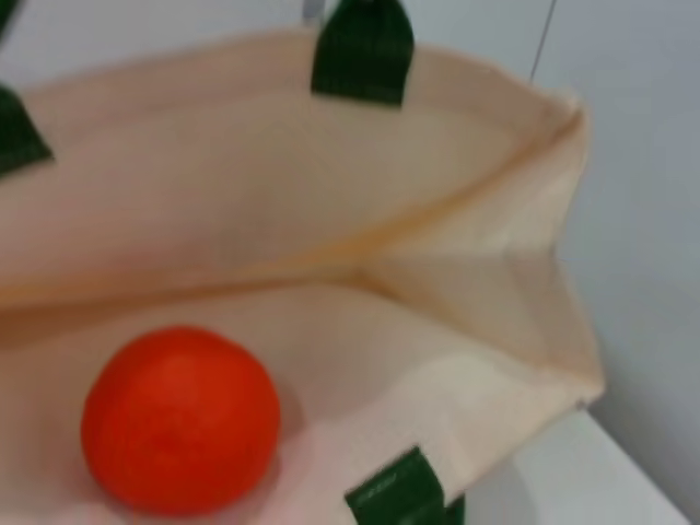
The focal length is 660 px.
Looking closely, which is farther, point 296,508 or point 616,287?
point 616,287

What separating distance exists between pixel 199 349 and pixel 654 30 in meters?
0.299

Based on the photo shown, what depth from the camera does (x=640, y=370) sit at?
1.345 ft

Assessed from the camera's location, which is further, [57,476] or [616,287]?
[616,287]

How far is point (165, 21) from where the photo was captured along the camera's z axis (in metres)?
0.705

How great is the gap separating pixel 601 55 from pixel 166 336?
30.4cm

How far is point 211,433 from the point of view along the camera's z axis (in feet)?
0.921

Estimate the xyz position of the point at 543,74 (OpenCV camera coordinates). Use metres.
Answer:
(0.127, -0.129, 0.456)

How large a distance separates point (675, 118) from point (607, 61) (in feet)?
0.202

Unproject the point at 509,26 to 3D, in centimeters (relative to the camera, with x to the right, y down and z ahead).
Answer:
(11.0, -17.1, 48.2)

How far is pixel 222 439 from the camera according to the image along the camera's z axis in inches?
11.11

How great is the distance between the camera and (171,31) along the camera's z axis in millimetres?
712

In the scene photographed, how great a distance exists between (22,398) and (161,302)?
90mm

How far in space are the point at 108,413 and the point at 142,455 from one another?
24mm

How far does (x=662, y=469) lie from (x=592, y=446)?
63 mm

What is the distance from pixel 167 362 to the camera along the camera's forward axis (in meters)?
0.290

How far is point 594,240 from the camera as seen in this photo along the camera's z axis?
43.2 cm

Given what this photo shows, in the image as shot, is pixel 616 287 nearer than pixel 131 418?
No

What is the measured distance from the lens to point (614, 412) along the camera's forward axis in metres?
0.433

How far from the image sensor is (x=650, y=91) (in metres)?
0.379

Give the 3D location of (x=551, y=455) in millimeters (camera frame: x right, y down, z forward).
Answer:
(106, 104, 363)
